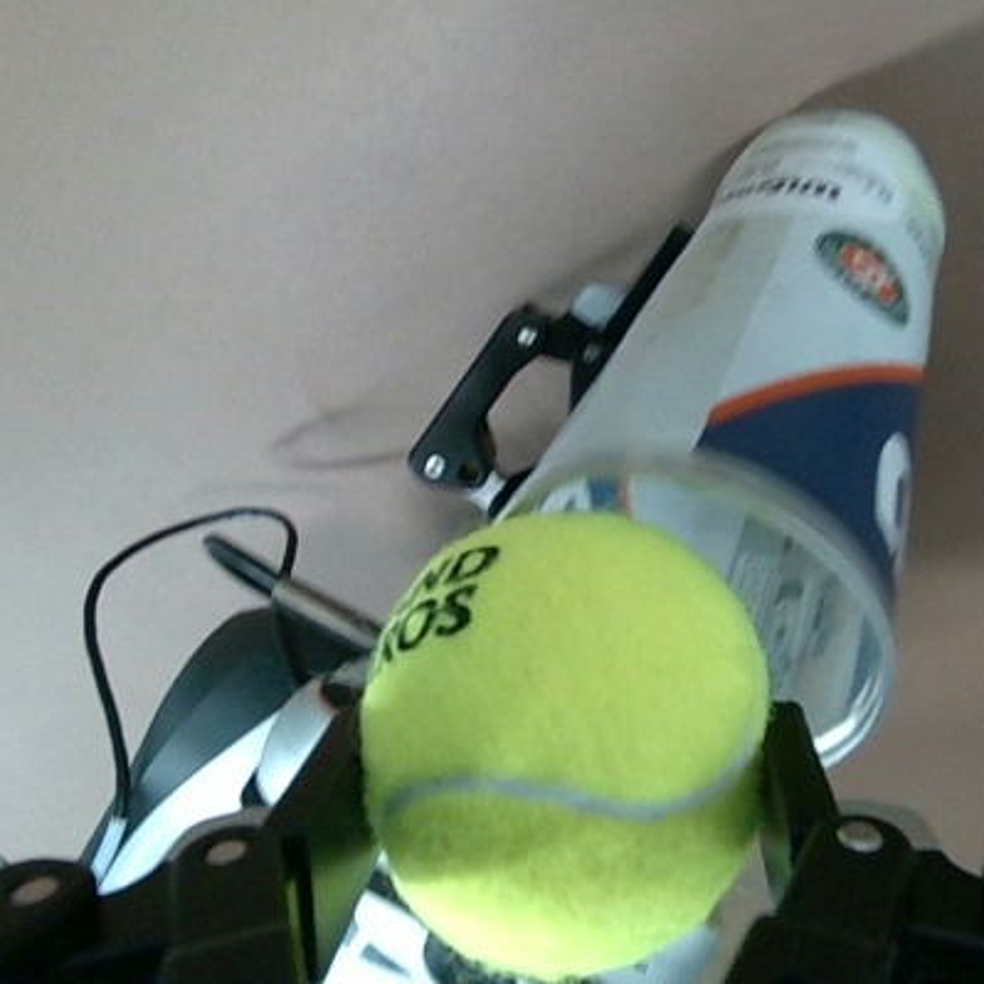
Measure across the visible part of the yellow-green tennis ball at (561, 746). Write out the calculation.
True span ≈ 5.5 cm
Edges: (363, 746), (758, 746)
Apparent span = 758 − 363 = 395 px
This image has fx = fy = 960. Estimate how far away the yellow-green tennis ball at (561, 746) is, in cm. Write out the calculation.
Depth = focal length × true span ÷ apparent span = 960 × 5.5 ÷ 395 = 13.4 cm
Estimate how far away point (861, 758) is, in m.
0.508
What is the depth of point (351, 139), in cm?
38.0
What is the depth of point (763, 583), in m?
0.185
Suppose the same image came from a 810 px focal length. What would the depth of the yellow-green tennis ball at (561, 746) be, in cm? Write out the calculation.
Depth = focal length × true span ÷ apparent span = 810 × 5.5 ÷ 395 = 11.3 cm
